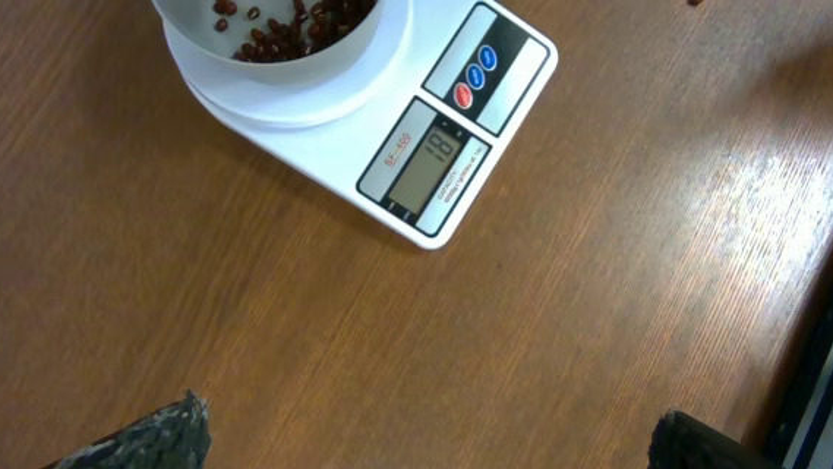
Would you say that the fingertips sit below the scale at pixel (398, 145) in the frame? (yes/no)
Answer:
Yes.
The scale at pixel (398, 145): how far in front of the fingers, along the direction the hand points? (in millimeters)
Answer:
211 millimeters from the fingertips.
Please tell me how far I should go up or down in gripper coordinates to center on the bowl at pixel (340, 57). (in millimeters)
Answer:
Move 61 millimeters up.
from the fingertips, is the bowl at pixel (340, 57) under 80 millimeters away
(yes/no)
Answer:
no
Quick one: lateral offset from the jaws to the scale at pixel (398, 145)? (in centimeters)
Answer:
2 centimeters left or so.
